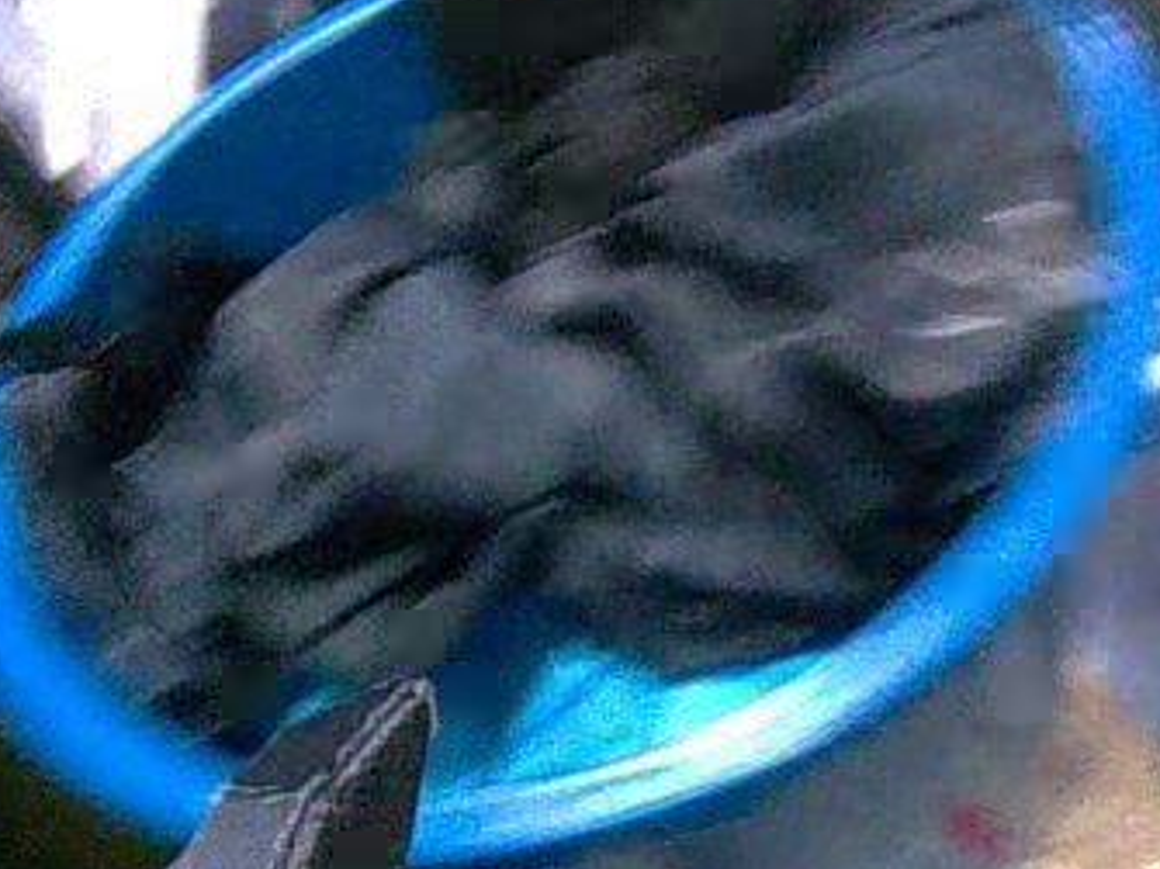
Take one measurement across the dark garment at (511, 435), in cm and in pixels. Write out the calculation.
True size: about 26.2 cm
Opposite edges: (85, 622), (1078, 188)
Size in pixels = sqrt((1078 - 85)^2 + (622 - 188)^2) = 1084 px
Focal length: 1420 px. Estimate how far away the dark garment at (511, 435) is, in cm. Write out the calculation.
Depth = focal length * true size / size in pixels = 1420 * 26.2 / 1084 = 34.3 cm
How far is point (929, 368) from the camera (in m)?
0.305
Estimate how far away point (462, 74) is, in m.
0.450
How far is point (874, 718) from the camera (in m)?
0.251
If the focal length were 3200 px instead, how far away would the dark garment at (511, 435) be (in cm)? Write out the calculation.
Depth = focal length * true size / size in pixels = 3200 * 26.2 / 1084 = 77.3 cm
